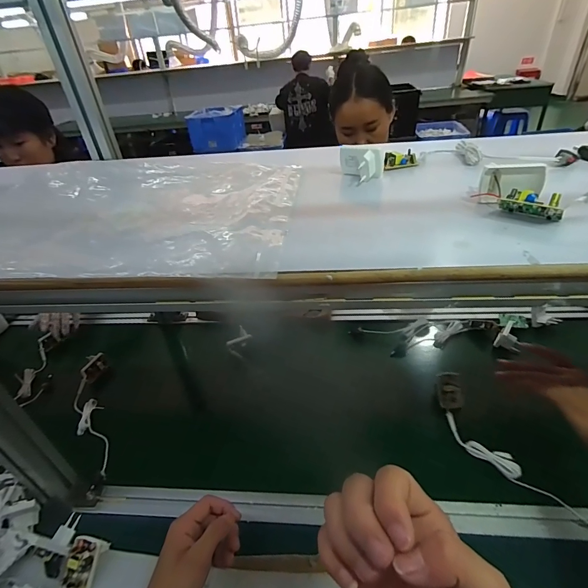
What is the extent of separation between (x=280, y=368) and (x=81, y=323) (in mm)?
523

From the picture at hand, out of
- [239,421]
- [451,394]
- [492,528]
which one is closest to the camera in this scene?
[492,528]

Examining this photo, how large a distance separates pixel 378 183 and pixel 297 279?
237mm

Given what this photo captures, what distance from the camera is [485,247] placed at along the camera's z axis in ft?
1.03

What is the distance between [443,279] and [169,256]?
0.25 meters

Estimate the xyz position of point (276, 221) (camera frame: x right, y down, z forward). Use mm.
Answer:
(-19, -79, 384)

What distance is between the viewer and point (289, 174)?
19.49 inches

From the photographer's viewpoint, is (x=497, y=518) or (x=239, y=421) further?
(x=239, y=421)

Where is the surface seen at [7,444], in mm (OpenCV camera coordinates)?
(-385, 203, 475)

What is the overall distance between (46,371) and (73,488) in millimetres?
382

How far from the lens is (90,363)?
2.503 ft

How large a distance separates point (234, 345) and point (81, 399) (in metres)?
0.33

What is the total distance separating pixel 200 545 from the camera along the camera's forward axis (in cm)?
39.9

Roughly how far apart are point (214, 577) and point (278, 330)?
18.11 inches

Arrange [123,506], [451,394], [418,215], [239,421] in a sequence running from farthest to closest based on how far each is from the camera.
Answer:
[239,421], [451,394], [123,506], [418,215]

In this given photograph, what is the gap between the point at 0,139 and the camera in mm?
1039

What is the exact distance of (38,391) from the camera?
0.76m

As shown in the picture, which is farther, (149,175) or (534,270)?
(149,175)

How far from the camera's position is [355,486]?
22.9cm

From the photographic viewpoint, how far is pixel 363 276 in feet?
0.98

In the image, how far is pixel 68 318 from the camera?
2.835 feet

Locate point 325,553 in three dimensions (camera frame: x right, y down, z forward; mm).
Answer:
(20, 164, 223)

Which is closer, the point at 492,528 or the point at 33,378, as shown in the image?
the point at 492,528
